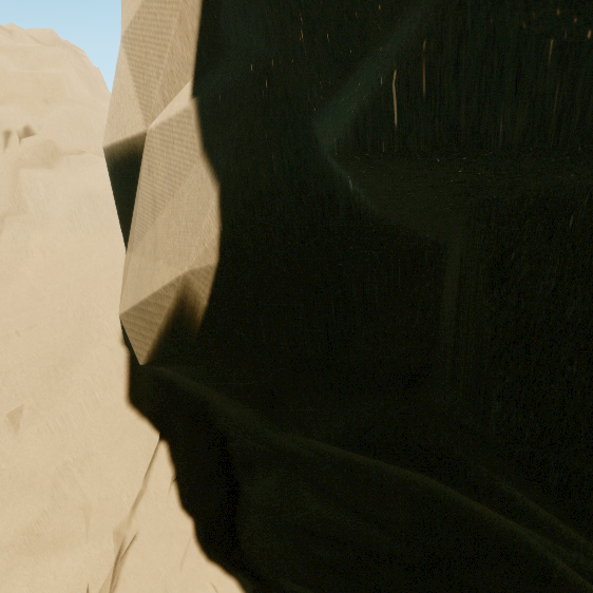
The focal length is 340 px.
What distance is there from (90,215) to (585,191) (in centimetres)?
693

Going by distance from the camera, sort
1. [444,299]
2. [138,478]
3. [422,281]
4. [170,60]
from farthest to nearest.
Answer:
[138,478] → [170,60] → [422,281] → [444,299]

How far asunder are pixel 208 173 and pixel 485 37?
5.19 feet

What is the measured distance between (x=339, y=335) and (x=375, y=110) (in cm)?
147

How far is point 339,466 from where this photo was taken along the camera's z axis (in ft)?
13.9

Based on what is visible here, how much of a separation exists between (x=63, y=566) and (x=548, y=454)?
252 inches

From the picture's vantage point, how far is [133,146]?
272cm

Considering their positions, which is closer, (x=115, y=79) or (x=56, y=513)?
(x=115, y=79)

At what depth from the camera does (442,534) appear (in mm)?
3219

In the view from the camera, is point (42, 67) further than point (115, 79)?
Yes

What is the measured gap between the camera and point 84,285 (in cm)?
554

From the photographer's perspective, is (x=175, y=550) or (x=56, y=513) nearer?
(x=56, y=513)

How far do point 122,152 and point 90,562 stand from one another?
5753 mm

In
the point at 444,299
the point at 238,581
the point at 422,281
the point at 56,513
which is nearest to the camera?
the point at 444,299

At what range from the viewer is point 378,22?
1112 millimetres

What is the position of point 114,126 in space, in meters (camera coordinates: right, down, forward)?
(-1.46, -1.36, 2.75)

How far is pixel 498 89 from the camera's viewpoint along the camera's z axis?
0.82 metres

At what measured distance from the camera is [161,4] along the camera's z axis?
2.18 meters

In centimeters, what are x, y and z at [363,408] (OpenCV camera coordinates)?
(45, 77, 227)

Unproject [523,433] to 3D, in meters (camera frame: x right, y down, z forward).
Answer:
(0.76, 0.46, 1.12)

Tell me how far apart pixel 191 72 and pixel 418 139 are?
190 cm

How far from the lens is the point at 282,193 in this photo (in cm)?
179

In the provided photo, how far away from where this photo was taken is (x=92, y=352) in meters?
5.40
